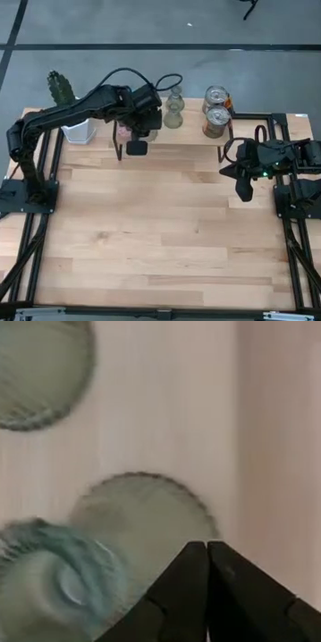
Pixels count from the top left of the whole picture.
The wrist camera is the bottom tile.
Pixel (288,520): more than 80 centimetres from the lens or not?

Nope.

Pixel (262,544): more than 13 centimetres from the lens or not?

Yep.

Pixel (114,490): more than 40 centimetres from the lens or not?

Nope.

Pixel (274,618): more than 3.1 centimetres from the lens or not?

Yep.

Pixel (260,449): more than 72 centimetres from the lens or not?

Nope.

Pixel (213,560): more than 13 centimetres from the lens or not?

Nope.

